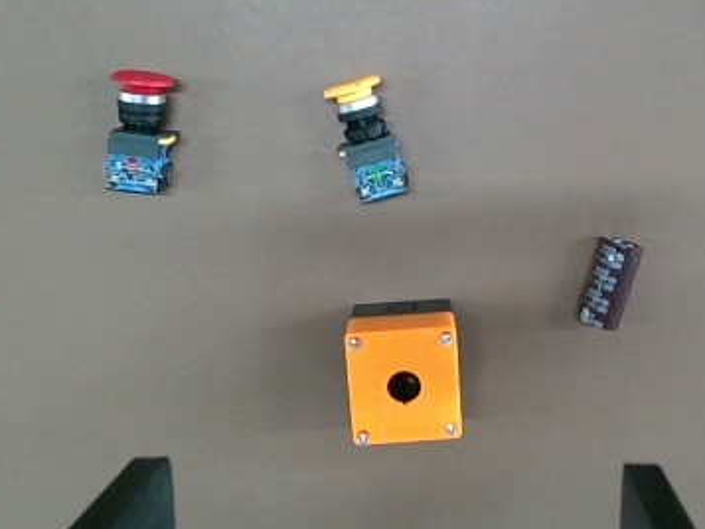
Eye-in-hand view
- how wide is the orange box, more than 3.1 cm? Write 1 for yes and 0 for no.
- 1
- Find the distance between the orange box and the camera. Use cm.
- 49.5 cm
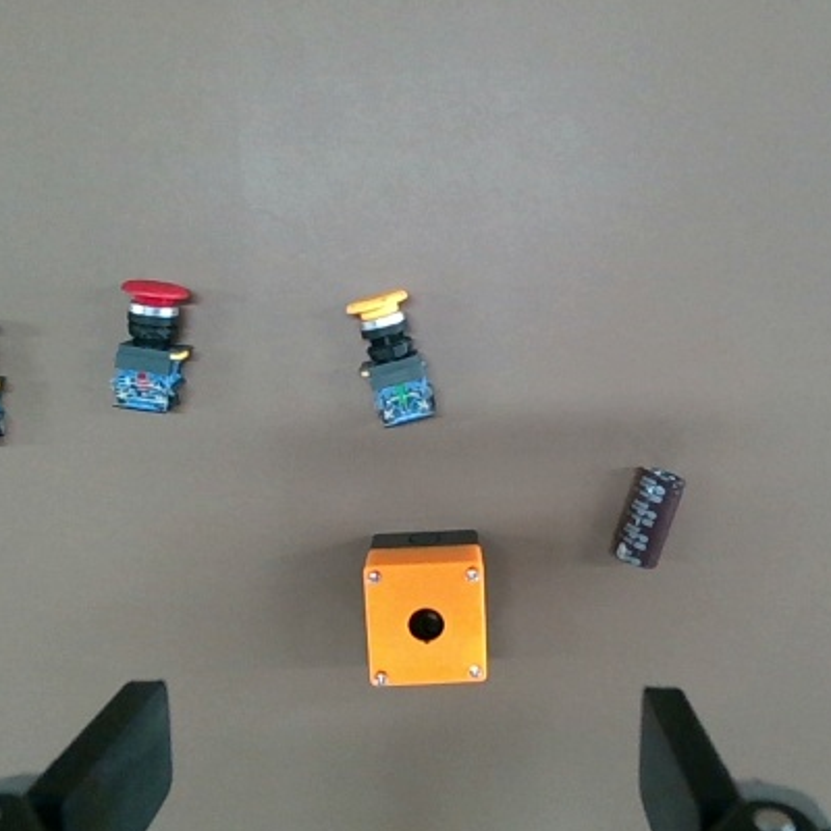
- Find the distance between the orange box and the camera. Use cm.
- 48.5 cm
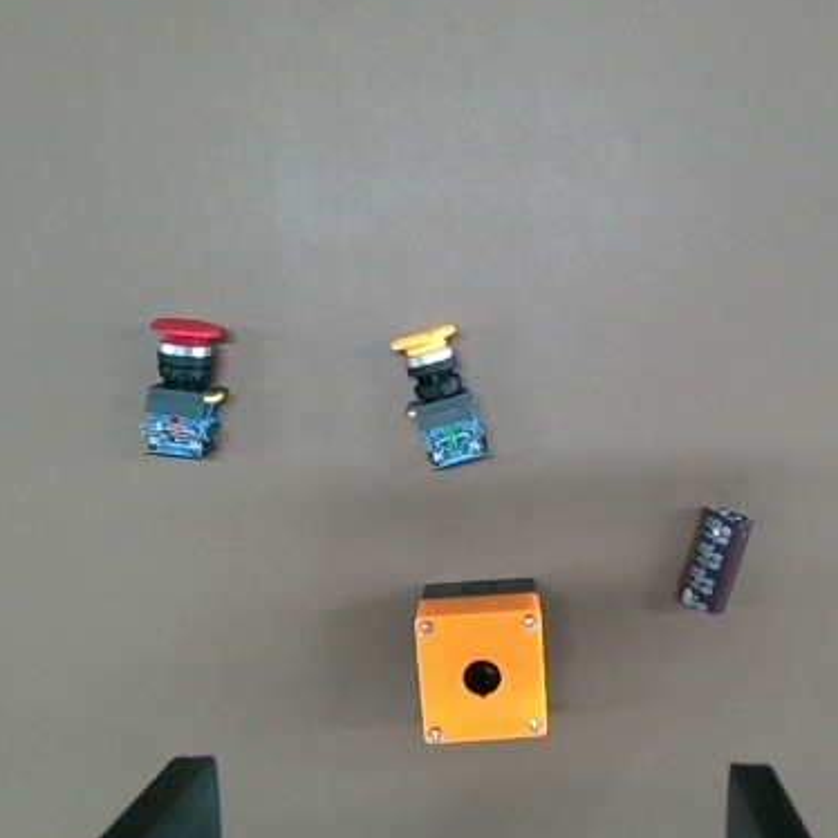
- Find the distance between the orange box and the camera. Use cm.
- 49.5 cm
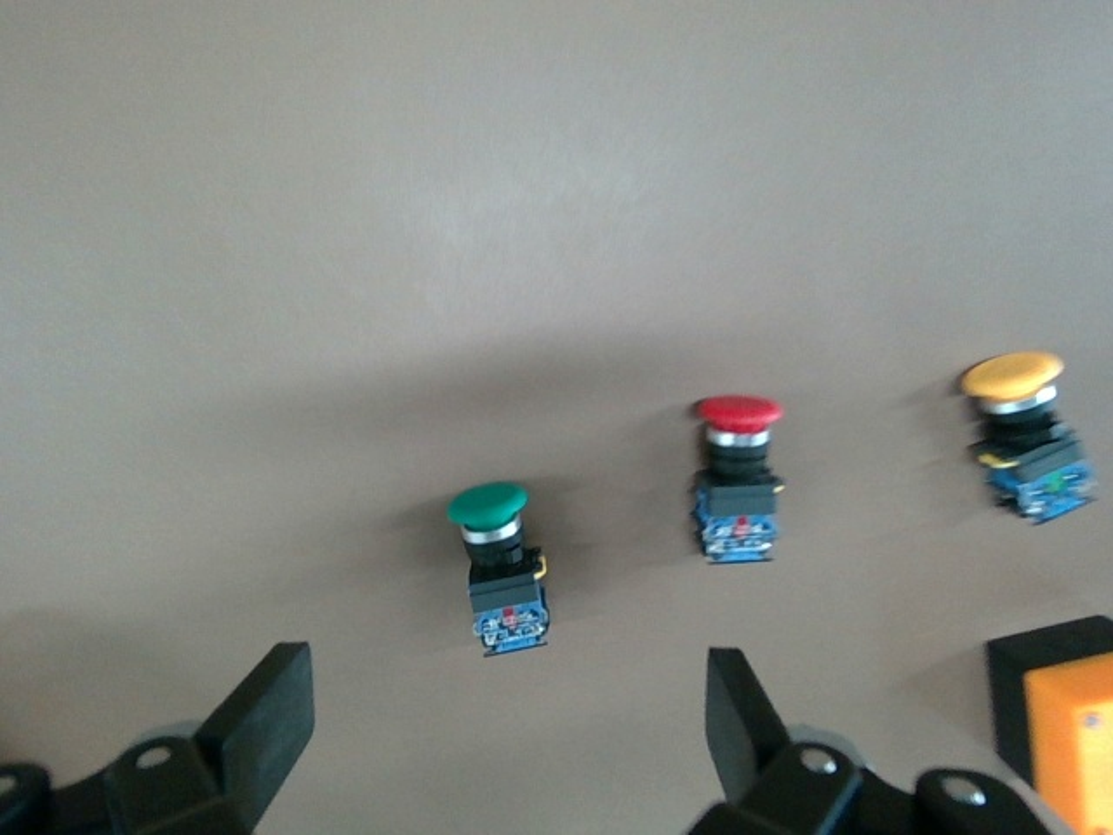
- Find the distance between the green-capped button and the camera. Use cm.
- 32.2 cm
